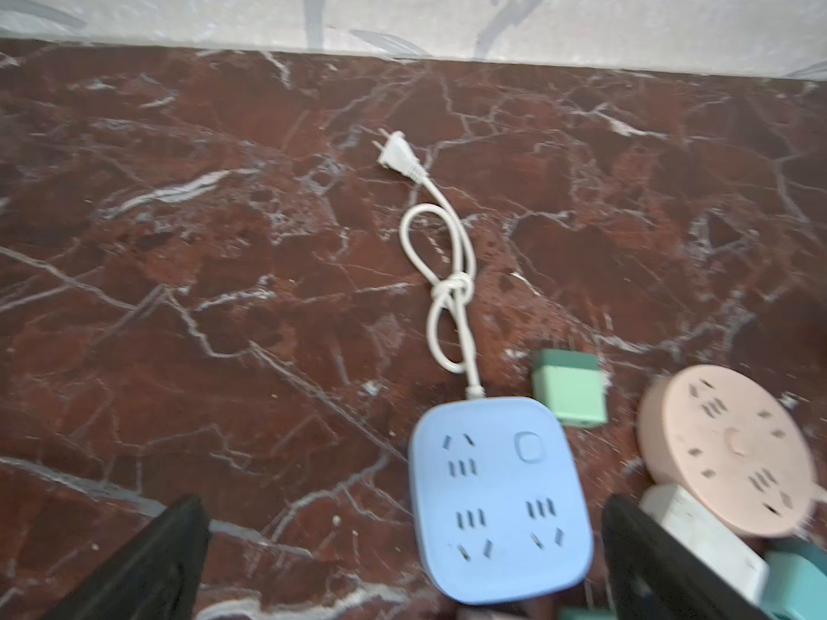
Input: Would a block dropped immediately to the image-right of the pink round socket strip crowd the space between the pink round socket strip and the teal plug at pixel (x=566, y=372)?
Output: no
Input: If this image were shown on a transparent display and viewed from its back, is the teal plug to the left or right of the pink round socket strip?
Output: right
